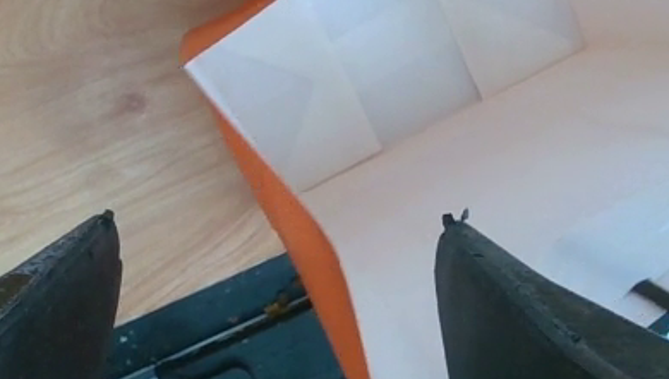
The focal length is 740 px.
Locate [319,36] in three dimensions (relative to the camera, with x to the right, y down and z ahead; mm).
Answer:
(-9, -86, 414)

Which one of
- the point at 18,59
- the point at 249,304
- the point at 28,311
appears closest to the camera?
the point at 28,311

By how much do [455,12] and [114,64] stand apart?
19.5 cm

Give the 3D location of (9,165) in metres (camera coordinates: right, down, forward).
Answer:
(-0.180, -0.013, 0.398)

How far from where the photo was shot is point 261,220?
432 millimetres

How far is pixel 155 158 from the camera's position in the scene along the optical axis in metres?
0.413

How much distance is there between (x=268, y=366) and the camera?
452mm

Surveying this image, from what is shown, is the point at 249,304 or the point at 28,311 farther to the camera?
the point at 249,304

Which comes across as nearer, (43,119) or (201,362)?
(43,119)

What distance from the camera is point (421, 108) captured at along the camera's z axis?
0.434 meters

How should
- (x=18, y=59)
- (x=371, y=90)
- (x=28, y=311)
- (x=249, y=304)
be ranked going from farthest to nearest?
1. (x=249, y=304)
2. (x=371, y=90)
3. (x=18, y=59)
4. (x=28, y=311)

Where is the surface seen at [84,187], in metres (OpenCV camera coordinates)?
(-0.140, -0.001, 0.409)

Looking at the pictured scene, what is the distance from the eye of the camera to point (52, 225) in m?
0.410

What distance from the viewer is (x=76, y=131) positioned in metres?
0.401

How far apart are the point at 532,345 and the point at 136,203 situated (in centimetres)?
34.9

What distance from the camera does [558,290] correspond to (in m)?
0.109

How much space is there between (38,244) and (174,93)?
4.53 inches

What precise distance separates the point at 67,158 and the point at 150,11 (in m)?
0.094

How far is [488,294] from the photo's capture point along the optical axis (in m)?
0.113

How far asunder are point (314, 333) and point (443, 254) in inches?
12.70

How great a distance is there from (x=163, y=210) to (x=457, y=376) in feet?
1.022

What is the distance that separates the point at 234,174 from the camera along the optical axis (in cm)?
42.3
